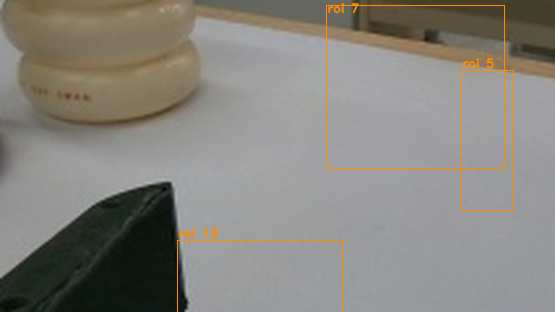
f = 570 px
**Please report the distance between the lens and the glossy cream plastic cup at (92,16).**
Approx. 309mm

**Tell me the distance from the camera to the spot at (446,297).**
Approx. 199mm

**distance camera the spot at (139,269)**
Approx. 83mm

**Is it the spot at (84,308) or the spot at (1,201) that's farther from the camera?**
The spot at (1,201)

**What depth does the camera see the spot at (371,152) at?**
Approx. 298mm

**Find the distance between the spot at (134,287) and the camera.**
Approx. 82mm

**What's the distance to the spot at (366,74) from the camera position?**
Approx. 396mm

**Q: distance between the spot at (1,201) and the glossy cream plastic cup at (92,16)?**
Approx. 102mm

